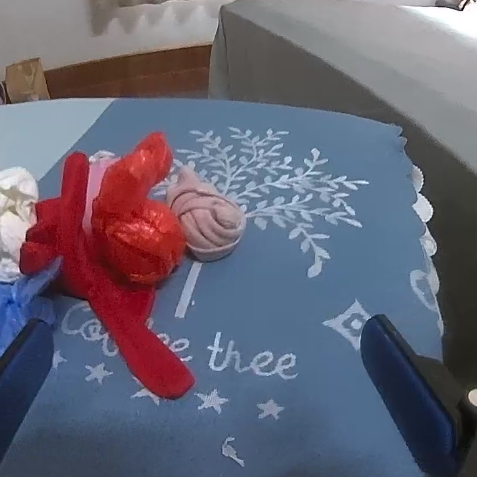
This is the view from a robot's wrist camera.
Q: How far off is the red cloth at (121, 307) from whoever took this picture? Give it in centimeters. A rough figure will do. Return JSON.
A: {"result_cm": 20}
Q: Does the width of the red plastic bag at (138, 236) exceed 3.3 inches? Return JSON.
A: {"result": false}
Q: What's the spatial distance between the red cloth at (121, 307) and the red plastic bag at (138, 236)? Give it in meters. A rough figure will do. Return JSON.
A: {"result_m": 0.04}
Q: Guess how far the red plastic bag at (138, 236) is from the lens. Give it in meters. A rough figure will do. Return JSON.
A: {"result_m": 0.19}
